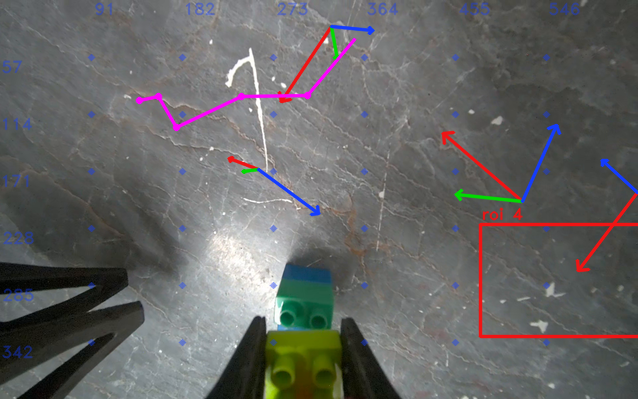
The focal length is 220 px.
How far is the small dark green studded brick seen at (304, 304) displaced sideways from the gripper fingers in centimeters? 0.3 cm to the left
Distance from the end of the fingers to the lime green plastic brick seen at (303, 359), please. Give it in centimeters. approximately 1.7 cm
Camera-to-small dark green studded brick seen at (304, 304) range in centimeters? approximately 11.6 cm
